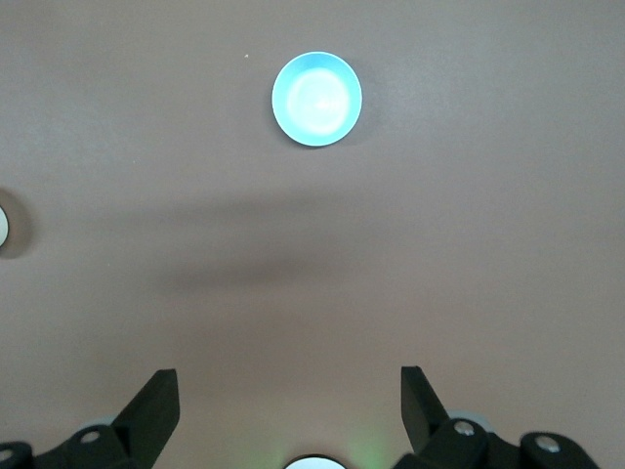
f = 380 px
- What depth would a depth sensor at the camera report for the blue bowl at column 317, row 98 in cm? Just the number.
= 54.1
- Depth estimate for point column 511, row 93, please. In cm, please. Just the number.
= 52.6
